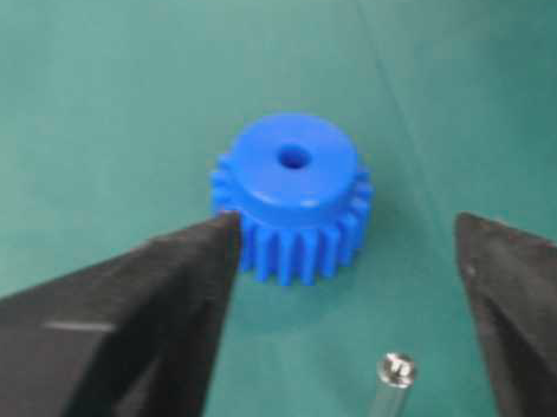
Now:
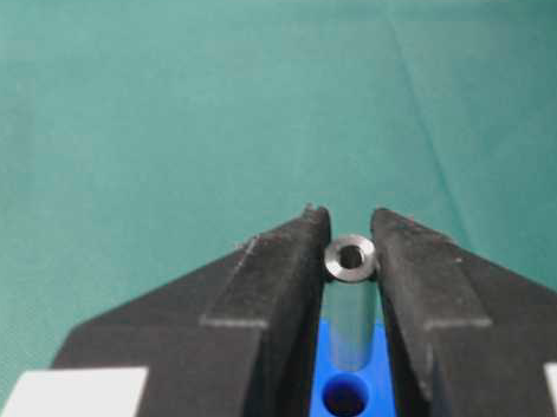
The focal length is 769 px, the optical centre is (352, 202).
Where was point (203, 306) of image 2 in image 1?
on the gripper
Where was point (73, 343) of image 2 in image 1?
on the gripper
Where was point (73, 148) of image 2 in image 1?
[93, 33]
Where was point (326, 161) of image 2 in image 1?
[292, 53]
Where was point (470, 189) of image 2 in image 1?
[403, 78]
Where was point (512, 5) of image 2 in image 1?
out of view
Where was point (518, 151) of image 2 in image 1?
[442, 57]
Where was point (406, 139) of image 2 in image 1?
[355, 44]
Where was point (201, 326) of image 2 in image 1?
on the gripper
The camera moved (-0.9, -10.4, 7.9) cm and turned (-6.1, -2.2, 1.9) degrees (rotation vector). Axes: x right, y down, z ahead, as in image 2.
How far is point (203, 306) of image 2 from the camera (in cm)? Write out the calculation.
In image 1: it moves with the camera, so can't triangulate
Depth ≈ 9.0 cm
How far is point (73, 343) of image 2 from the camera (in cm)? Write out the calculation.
In image 1: it moves with the camera, so can't triangulate
Depth ≈ 7.9 cm
